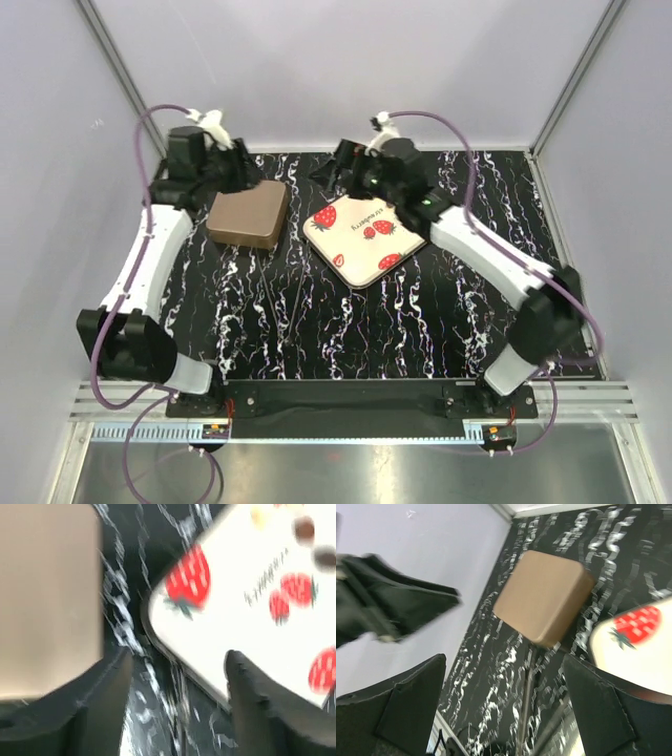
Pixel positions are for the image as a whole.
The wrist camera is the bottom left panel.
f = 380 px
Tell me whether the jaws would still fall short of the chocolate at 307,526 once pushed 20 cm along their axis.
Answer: Yes.
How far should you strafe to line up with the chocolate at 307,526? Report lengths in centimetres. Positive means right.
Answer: +17.5
